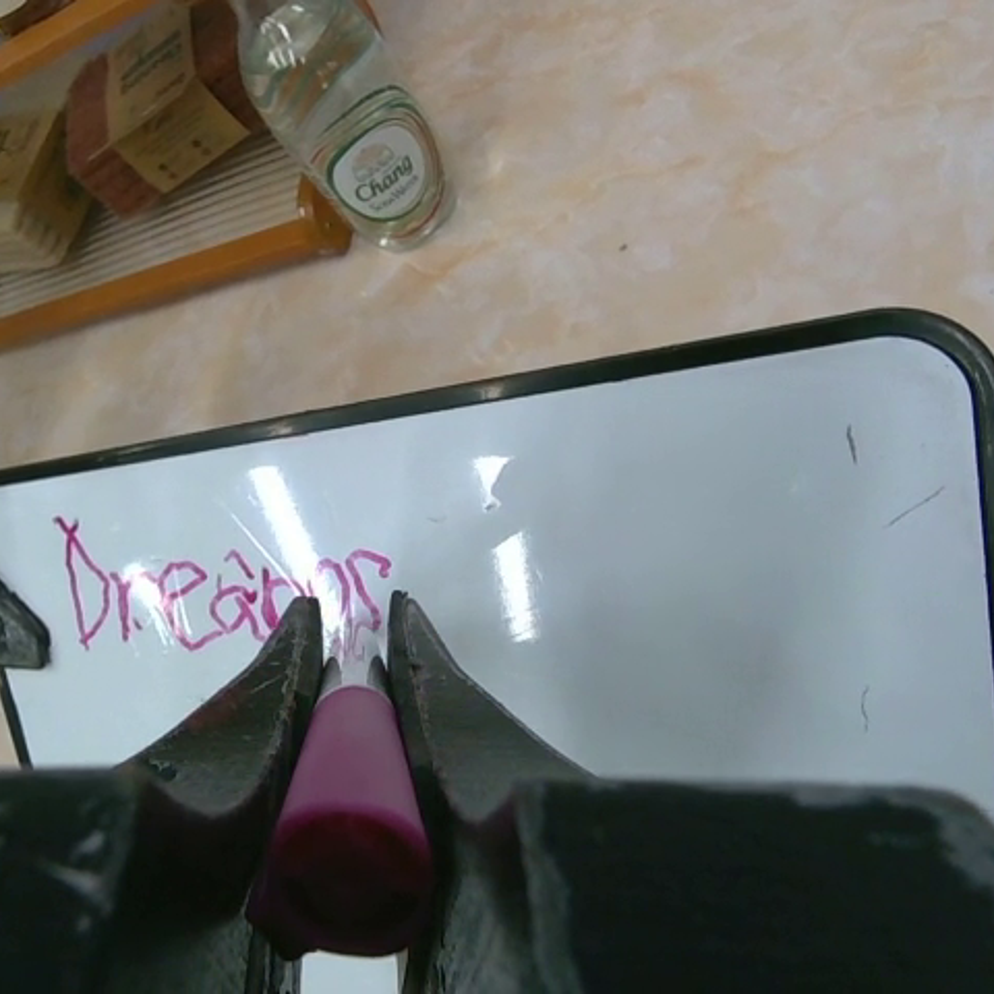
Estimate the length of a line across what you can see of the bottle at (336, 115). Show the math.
Physical size ~ 6.0 cm
Endpoints: (284, 144), (399, 82)
Apparent size = sqrt((399 - 284)**2 + (144 - 82)**2) = 131 px
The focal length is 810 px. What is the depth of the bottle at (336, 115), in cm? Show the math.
Distance from the camera = focal length * physical size / apparent size = 810 * 6.0 / 131 = 37.1 cm
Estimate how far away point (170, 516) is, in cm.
24.3
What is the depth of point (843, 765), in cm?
17.8
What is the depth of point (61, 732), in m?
0.283
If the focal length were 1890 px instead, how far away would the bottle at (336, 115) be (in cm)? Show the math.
Distance from the camera = focal length * physical size / apparent size = 1890 * 6.0 / 131 = 86.6 cm
